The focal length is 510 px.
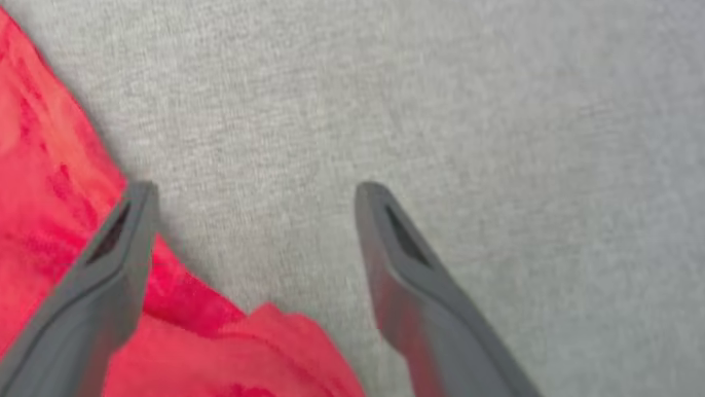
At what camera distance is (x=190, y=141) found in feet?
0.606

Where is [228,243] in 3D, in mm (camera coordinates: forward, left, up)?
(179, 45, -16)

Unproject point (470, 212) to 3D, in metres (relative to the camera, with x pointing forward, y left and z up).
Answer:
(0.184, -0.039, -0.004)

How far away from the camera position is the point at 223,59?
192 mm

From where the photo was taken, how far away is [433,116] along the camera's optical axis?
0.189 meters

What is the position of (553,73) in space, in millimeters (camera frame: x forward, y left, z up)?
(195, -71, 45)

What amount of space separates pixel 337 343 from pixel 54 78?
0.150 m

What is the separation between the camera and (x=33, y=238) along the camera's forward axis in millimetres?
172

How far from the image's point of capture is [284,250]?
7.07 inches

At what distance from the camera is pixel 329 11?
0.198 meters

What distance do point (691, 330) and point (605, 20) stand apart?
0.359 ft

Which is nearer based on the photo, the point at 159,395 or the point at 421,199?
the point at 159,395

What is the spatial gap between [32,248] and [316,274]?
0.350 feet

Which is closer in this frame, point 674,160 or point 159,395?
point 159,395

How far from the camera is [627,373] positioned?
0.178m

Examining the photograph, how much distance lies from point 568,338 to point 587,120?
0.243 feet

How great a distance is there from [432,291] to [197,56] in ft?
0.489

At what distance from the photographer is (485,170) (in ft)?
0.612

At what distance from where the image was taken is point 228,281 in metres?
0.177

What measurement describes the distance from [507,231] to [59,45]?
0.190m
